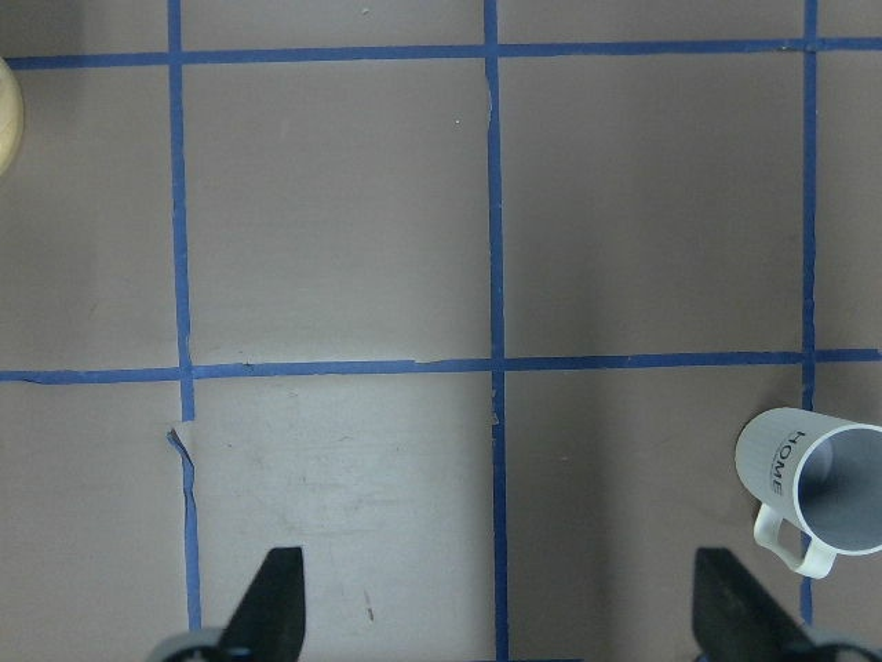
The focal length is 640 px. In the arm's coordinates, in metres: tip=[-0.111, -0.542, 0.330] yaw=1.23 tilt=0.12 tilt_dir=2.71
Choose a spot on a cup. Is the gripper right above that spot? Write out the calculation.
Cup: pixel (837, 493)
Where the gripper would land: (460, 411)
Offset right in the picture ≈ 0.274 m
Offset up in the picture ≈ -0.062 m
Picture right, in the arm's axes = (cos(yaw), sin(yaw)) = (cos(1.23), sin(1.23)) = (0.334, 0.942)
Picture up, in the arm's axes = (-sin(yaw), cos(yaw)) = (-0.942, 0.334)
Move = offset right × picture right + offset up × picture up = 0.274 × (0.334, 0.942) + (-0.062) × (-0.942, 0.334) = (0.150, 0.237) m
Goal = tip + move = (-0.111, -0.542) + (0.150, 0.237) = (0.039, -0.305) m
Distance to move = √(0.150² + 0.237²) = 0.280 m
Lined up (within 0.02 m)? 0.280 ≥ 0.02, so no
